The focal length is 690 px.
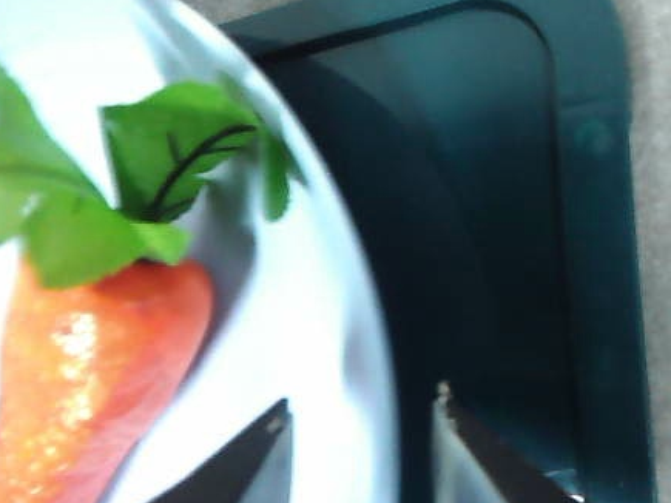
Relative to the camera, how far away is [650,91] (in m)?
0.12

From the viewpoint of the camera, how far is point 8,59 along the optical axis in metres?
0.17

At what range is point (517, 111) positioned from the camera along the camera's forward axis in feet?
0.43

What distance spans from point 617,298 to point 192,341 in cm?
8.5

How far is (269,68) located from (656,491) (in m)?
0.12

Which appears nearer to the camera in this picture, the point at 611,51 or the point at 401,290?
the point at 611,51

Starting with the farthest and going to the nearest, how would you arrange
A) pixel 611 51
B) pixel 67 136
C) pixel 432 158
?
pixel 67 136 → pixel 432 158 → pixel 611 51

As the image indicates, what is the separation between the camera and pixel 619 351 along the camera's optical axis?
0.392ft

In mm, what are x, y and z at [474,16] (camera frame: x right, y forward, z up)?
(26, 134, 45)

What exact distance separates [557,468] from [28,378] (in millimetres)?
106

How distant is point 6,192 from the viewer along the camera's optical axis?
108mm

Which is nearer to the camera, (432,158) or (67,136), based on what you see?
(432,158)

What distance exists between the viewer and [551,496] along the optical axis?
91 millimetres

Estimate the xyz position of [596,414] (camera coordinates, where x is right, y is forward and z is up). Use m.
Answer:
(0.047, 0.122, -0.029)

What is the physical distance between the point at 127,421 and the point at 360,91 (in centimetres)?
8.5

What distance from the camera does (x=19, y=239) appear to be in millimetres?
108

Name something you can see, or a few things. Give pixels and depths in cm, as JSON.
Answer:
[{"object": "tray", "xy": [537, 222], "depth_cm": 12.9}, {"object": "plate", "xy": [323, 301], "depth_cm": 14.4}, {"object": "carrot", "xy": [91, 394], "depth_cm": 14.0}]

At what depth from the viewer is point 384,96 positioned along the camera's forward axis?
0.14m
